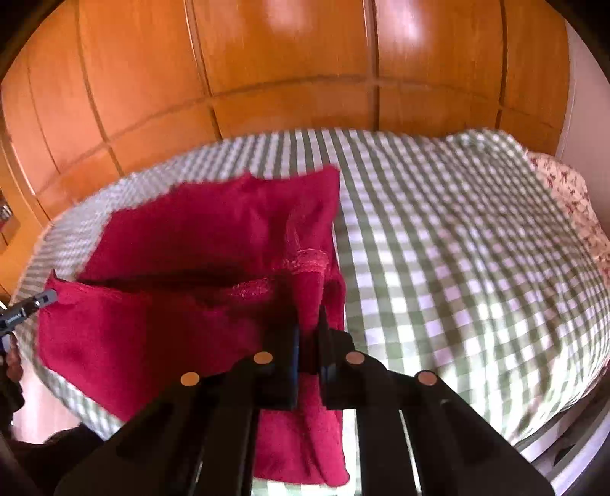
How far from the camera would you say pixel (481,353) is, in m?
about 0.145m
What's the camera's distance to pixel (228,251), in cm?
about 22.9cm
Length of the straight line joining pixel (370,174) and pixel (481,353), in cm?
about 30.0cm
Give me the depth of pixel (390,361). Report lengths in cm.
about 15.9cm
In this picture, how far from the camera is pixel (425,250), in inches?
about 9.2in
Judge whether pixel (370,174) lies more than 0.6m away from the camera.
no
